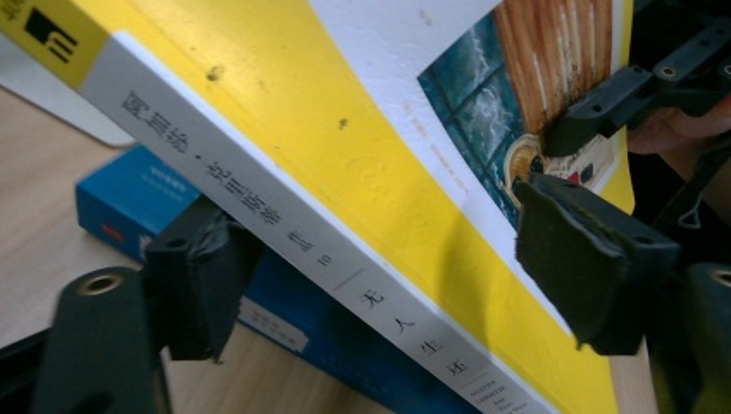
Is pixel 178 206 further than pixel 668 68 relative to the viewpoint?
Yes

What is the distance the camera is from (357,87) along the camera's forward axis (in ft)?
0.326

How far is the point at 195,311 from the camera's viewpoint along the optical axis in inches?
2.78

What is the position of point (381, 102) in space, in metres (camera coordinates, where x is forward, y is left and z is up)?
(0.104, -0.005, 0.029)

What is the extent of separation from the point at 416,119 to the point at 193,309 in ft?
0.253

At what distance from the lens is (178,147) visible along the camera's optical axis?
0.076 metres

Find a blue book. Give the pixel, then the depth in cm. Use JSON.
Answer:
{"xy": [130, 202], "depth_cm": 16.3}

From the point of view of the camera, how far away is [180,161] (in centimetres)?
7.8

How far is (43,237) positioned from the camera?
0.573 ft

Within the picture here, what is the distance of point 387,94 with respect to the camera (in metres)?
0.105

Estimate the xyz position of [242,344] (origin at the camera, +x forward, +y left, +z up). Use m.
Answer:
(0.171, 0.057, -0.063)

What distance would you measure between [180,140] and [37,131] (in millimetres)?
206

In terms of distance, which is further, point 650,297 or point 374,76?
point 374,76

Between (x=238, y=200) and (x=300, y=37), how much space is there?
43 millimetres

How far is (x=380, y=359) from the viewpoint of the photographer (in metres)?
0.161

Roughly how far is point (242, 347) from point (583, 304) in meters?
0.145

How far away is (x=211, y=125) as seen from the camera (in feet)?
0.236

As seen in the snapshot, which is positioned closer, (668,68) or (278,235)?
(278,235)
